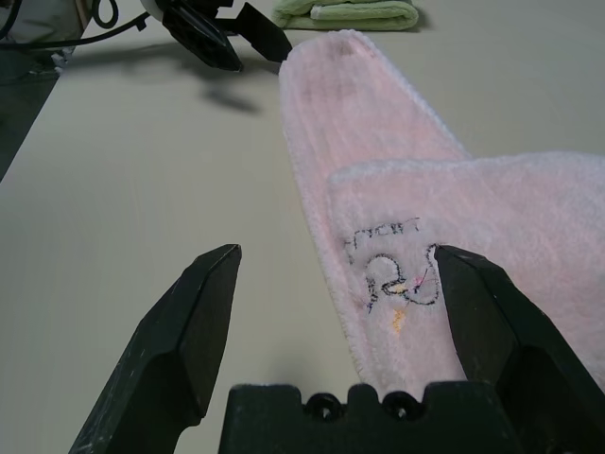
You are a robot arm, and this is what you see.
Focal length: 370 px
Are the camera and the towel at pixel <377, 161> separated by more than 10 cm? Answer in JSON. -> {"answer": true}
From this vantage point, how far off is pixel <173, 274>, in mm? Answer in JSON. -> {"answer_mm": 186}
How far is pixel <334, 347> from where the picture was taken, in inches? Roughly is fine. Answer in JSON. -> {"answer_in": 6}
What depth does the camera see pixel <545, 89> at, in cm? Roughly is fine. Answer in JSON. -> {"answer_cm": 34}
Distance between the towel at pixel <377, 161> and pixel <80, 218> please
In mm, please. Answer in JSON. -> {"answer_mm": 177}
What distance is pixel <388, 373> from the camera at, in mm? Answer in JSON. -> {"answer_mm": 154}
